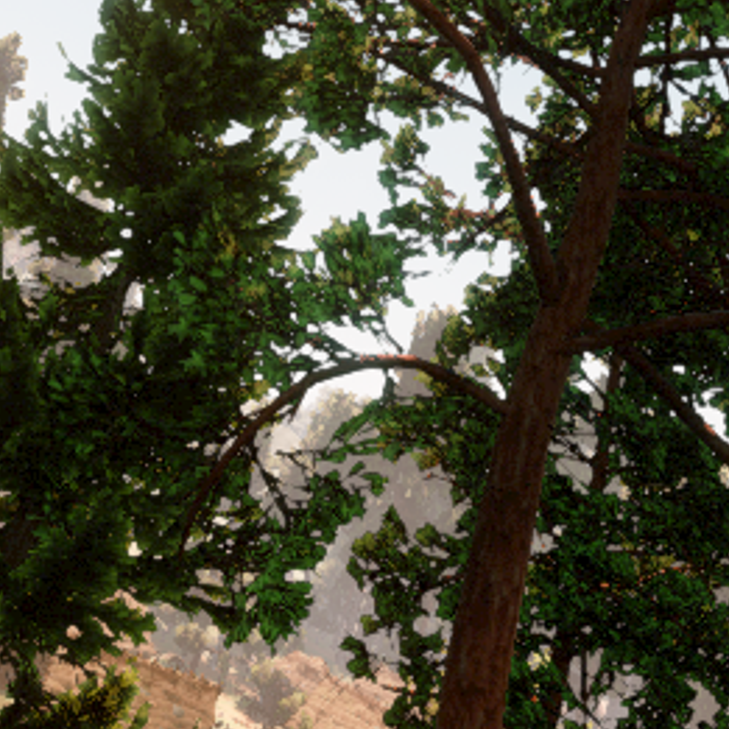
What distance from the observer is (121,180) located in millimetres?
18529

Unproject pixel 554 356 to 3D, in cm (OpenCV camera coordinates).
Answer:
(267, -26, 1407)

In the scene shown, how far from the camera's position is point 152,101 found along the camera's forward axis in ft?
57.1

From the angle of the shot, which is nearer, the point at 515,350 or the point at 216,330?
the point at 216,330

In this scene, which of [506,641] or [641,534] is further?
[641,534]

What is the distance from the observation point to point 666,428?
21.0m

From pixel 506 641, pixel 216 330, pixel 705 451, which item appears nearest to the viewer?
pixel 506 641

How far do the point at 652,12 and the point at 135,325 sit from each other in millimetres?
10843

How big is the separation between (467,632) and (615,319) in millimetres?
8788

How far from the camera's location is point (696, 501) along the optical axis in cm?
2212

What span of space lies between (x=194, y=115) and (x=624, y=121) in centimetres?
850

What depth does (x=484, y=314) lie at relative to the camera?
75.6 feet

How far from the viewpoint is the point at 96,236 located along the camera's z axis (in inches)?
738

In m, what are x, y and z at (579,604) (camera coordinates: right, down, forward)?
(4.00, 4.52, 19.79)

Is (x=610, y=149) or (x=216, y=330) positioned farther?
(x=610, y=149)

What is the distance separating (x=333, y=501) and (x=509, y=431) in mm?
3621

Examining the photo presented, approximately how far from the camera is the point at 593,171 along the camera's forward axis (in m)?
15.2

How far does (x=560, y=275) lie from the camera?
14592 mm

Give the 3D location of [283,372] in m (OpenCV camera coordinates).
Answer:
(-1.40, 0.05, 14.70)

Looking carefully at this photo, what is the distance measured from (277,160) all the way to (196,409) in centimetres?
757

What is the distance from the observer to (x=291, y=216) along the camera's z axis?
20.8m

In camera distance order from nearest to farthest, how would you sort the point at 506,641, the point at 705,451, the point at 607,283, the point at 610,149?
the point at 506,641 → the point at 610,149 → the point at 607,283 → the point at 705,451

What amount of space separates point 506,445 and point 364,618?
11.7 metres
